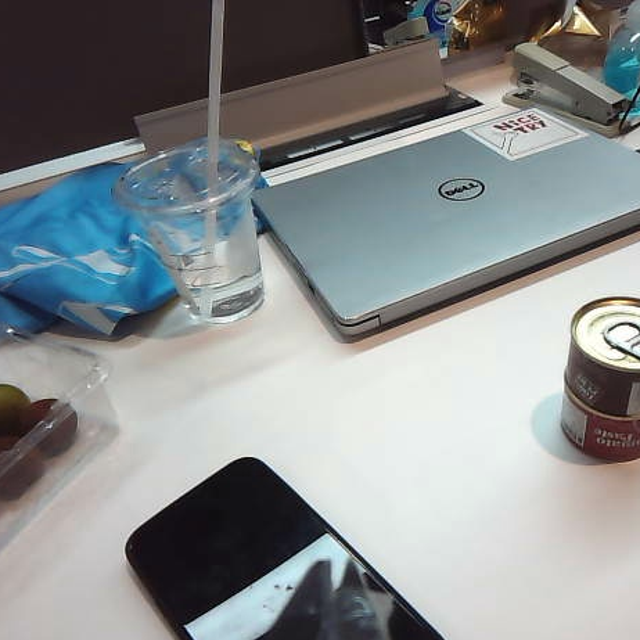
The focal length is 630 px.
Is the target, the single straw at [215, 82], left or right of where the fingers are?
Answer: Hmm, left.
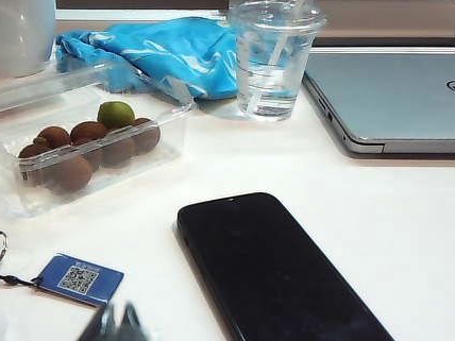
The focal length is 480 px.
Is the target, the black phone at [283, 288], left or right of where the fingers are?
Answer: Hmm, right.
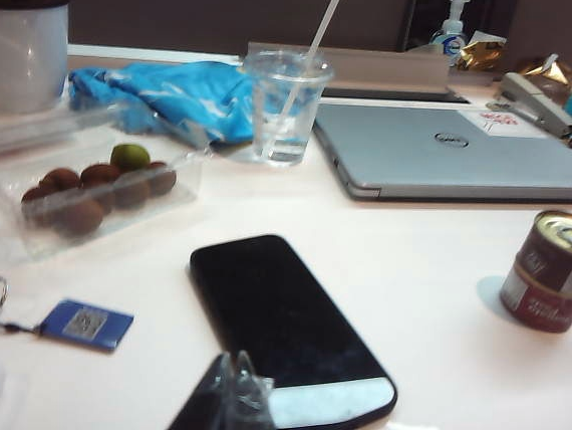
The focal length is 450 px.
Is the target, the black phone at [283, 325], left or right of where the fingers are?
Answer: Hmm, right.
